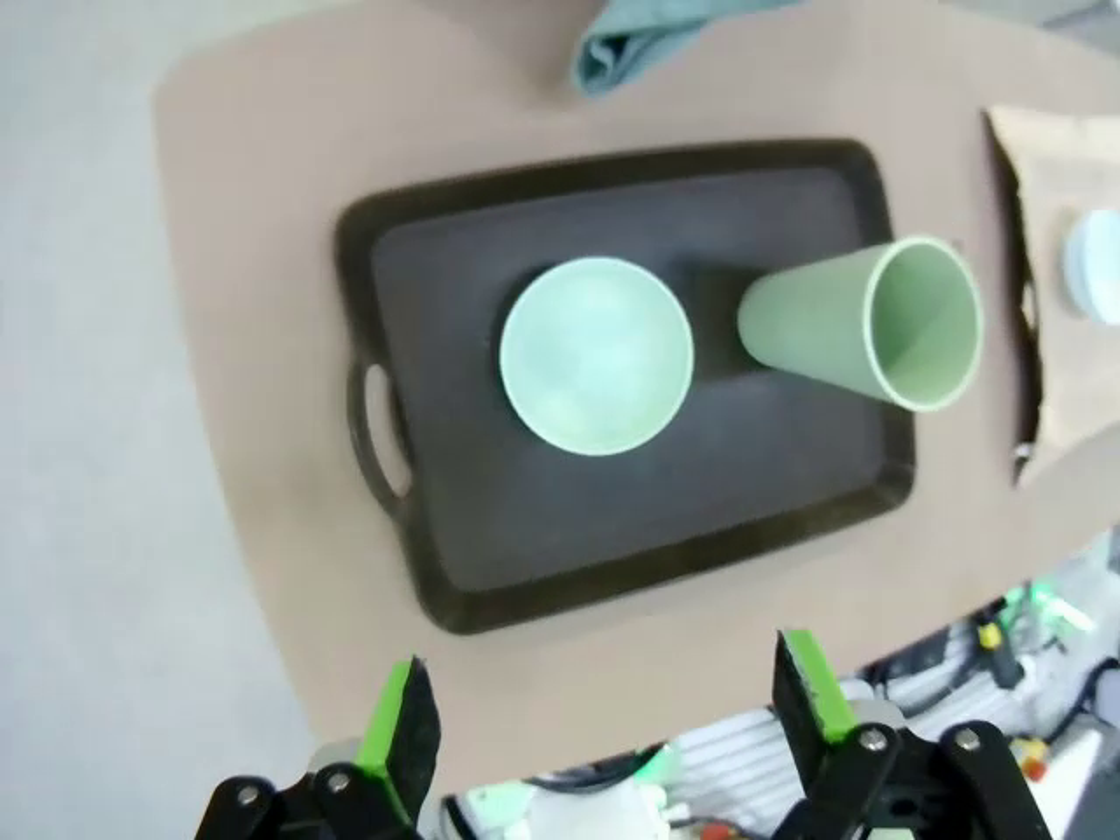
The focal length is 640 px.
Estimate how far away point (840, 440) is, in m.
0.46
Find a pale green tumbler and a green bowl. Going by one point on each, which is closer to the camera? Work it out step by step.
Pale green tumbler: pixel (861, 315), depth ≈ 27.4 cm
Green bowl: pixel (597, 336), depth ≈ 40.9 cm
Comparison: 27.4 < 40.9
Closer to the camera: pale green tumbler
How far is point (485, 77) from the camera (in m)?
0.38
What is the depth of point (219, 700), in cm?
44.5
